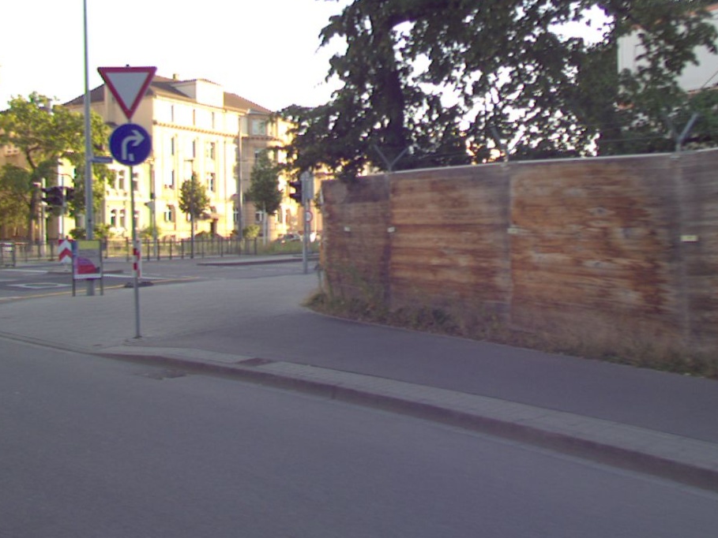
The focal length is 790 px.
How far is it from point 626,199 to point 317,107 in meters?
6.04

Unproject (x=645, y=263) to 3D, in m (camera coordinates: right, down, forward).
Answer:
(3.01, -0.06, 8.27)

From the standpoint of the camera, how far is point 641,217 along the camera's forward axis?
834 cm

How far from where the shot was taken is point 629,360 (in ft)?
26.2

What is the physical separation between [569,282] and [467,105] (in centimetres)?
539

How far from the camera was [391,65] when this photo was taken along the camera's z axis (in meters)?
10.9

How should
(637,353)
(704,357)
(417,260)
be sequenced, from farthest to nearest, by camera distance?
1. (417,260)
2. (637,353)
3. (704,357)

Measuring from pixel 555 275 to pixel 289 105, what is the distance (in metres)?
5.76

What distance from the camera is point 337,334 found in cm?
1061

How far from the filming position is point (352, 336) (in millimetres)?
10361

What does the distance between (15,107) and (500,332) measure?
6555 cm

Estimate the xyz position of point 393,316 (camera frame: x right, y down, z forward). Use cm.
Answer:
(50, 65, 1131)

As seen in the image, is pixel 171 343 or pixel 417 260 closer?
pixel 171 343

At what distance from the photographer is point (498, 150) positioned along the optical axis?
1158 centimetres

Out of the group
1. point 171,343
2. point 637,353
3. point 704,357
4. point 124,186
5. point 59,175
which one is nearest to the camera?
point 704,357

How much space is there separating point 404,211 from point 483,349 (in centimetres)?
299

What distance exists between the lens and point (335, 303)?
13.0 m

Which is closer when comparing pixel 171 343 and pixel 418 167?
pixel 171 343

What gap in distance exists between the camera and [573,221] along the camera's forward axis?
897cm

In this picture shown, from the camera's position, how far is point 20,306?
1642cm

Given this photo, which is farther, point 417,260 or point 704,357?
point 417,260

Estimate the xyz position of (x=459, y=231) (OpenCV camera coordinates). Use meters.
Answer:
(1.35, -0.49, 10.56)

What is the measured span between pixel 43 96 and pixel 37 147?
178 inches
